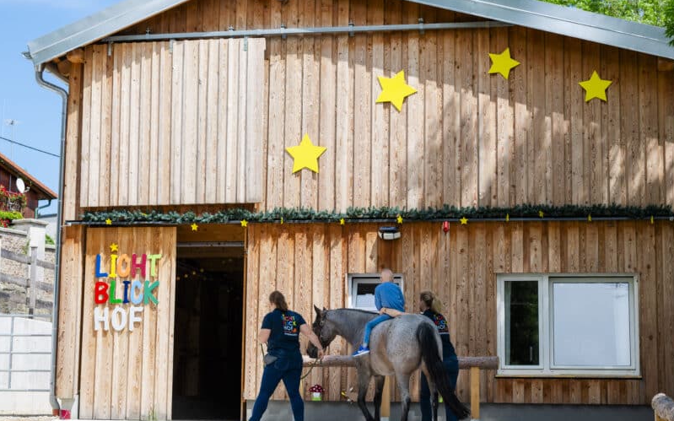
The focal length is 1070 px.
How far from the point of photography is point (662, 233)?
48.2 feet

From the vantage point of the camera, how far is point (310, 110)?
15.5 meters

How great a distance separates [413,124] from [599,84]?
2.64m

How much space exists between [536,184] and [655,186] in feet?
5.32

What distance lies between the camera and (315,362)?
561 inches

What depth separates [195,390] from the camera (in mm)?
21189

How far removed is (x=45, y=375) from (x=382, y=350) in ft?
26.9

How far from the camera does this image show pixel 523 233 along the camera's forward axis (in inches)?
587

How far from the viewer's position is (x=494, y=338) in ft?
48.4

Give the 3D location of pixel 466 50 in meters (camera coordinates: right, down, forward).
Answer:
(1.85, -2.30, 15.30)

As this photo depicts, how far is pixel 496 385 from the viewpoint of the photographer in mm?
14720

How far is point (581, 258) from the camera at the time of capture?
14.8m

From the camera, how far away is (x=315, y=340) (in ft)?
43.7

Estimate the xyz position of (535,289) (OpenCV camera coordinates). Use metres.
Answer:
(2.77, 1.11, 14.95)

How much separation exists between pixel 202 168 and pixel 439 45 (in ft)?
12.6

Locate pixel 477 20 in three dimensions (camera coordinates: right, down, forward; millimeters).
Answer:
(2019, -2721, 15323)

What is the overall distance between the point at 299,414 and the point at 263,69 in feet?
17.2

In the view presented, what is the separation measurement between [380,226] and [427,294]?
8.41 feet
